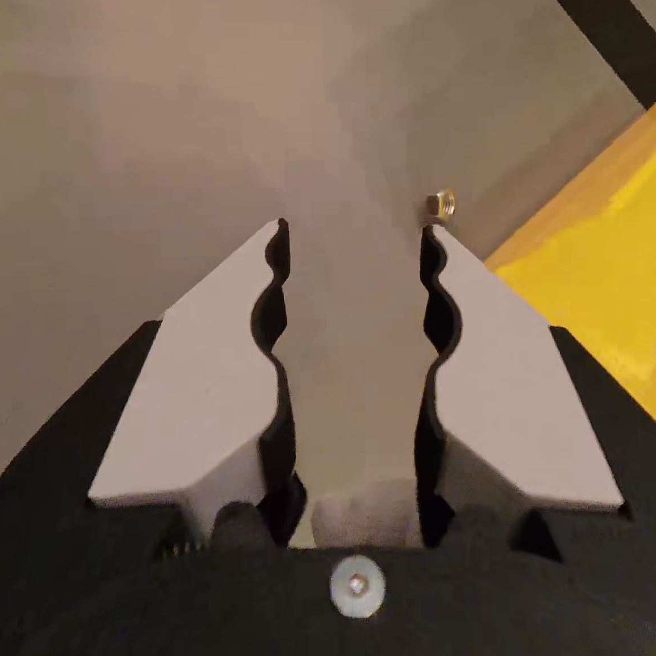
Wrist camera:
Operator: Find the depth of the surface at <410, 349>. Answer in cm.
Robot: Approximately 21.4 cm
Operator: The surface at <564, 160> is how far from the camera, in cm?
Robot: Approximately 23.5 cm
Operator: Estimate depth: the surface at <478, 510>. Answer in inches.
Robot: Approximately 2.5 in
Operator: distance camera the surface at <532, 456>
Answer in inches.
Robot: Approximately 2.7 in
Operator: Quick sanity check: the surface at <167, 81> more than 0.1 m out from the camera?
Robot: Yes
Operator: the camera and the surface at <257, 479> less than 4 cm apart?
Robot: No
